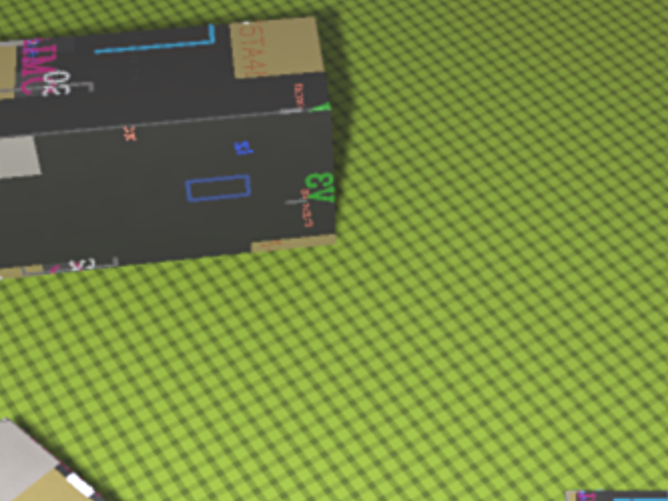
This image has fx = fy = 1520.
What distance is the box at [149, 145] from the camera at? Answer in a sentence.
In this image, the depth of the box at [149, 145] is roughly 71.9 centimeters.
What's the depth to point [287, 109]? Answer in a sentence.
The distance between the lens and point [287, 109] is 71.4 centimeters.
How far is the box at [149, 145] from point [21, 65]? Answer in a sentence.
The distance from the box at [149, 145] to point [21, 65] is 7.7 centimeters.
